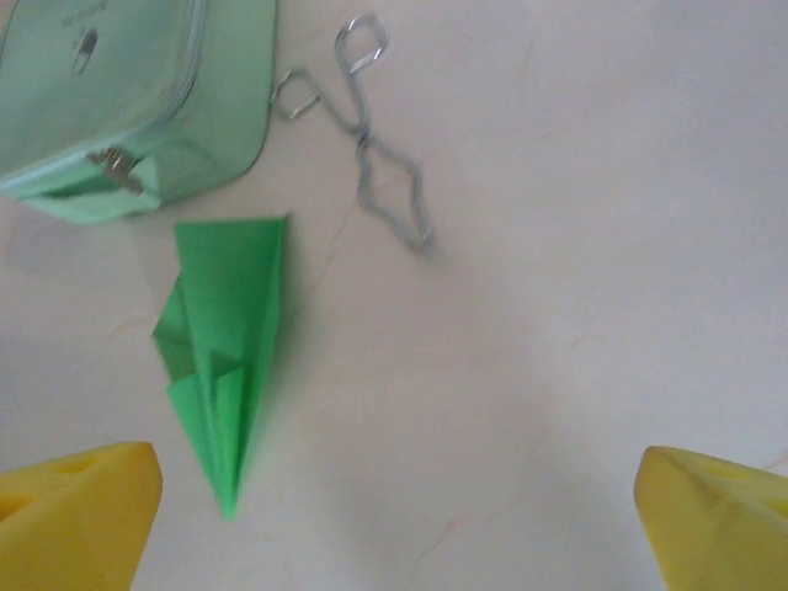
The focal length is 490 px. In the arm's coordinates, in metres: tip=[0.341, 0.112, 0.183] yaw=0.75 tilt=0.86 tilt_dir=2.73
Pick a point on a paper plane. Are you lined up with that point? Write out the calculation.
Paper plane: pixel (228, 357)
Going straight down, the gripper lands at: (539, 455)
Gap right in the image ≈ -0.191 m
Gap up in the image ≈ 0.059 m
Image right, in the arm's axes = (cos(yaw), sin(yaw)) = (cos(0.75), sin(0.75)) = (0.732, 0.682)
Image up, in the arm's axes = (-sin(yaw), cos(yaw)) = (-0.682, 0.732)
Move = gap right × image right + gap up × image up = -0.191 × (0.732, 0.682) + 0.059 × (-0.682, 0.732) = (-0.180, -0.087) m
Goal = tip + move = (0.341, 0.112) + (-0.180, -0.087) = (0.161, 0.025) m
Length of the move = √((-0.180)² + (-0.087)²) = 0.200 m
Lined up (within 0.02 m)? 0.200 ≥ 0.02, so no
